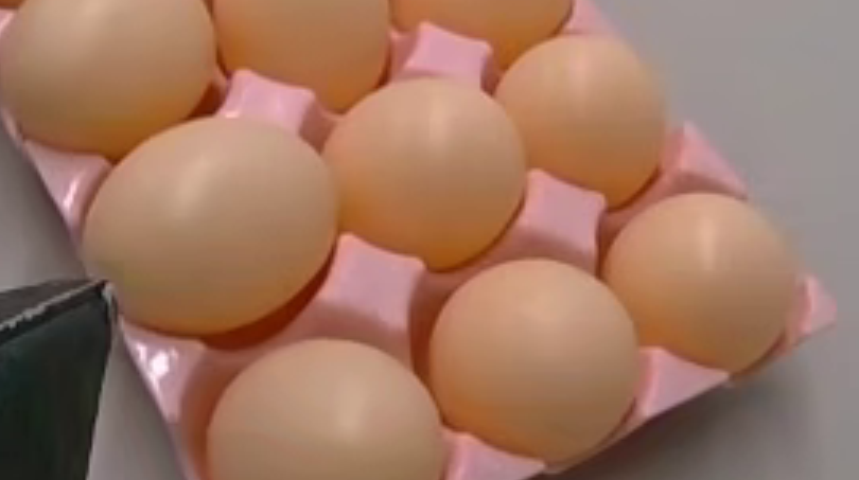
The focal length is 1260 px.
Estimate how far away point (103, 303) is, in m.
0.101
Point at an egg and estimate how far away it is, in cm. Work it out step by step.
Pixel: (326, 433)
Endpoints: (205, 451), (443, 451)
Size in the image = 443 - 205 = 238 px
True size: about 4.2 cm
Distance = focal length * true size / size in the image = 1260 * 4.2 / 238 = 22.2 cm
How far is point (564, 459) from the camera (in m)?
0.235
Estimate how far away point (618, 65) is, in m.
0.277
